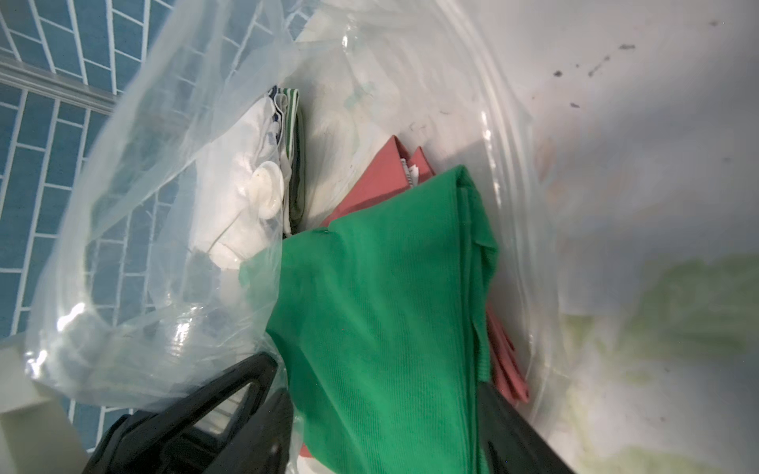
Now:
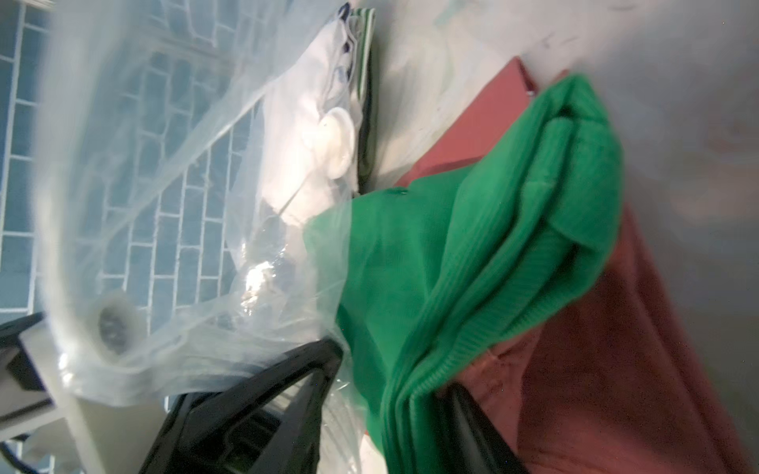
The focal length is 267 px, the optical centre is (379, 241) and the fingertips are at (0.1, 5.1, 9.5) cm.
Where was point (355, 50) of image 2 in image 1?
[282, 119]
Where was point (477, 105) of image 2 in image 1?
[373, 165]
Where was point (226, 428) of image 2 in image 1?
[162, 444]
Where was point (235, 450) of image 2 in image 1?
[171, 466]
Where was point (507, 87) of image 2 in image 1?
[390, 155]
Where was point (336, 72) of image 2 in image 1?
[266, 136]
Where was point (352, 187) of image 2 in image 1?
[284, 227]
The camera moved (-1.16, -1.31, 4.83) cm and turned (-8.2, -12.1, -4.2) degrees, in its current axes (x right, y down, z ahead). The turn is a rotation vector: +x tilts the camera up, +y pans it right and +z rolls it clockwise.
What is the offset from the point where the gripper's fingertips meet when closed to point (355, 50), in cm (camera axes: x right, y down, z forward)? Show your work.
In image 1: (282, 119)
Lens distortion: small, but non-square pixels can throw off triangulation
Estimated depth ≈ 23.1 cm
Right of the camera ≈ -2.2 cm
Down from the camera ≈ -15.5 cm
Offset = (right, down, depth) - fingertips = (-2.2, -15.5, 23.1) - (0.1, 5.1, 9.5) = (-2.3, -20.6, 13.6) cm
Is that point where the fingertips would close? no
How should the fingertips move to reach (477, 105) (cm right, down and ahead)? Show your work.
In image 1: (373, 165)
Lens distortion: small
Without the rotation = (373, 165) rotated by (8.2, 12.1, 4.2) degrees = (439, 121)
Disparity in x = 439 - 477 = -38 px
Pixels from centre = 439 - 379 = 60 px
Depth = (focal length · move right - pixels from centre · move ahead) / disparity = (267 · (-1.16) - 60 · 4.83) / (-38) = (-309.72 - 289.8) / (-38) = -599.52 / (-38) = 15.8 cm
Right of the camera ≈ 5.8 cm
Down from the camera ≈ -7.6 cm
Offset = (right, down, depth) - fingertips = (5.8, -7.6, 15.8) - (0.1, 5.1, 9.5) = (5.7, -12.7, 6.3) cm
Is that point where the fingertips would close? no
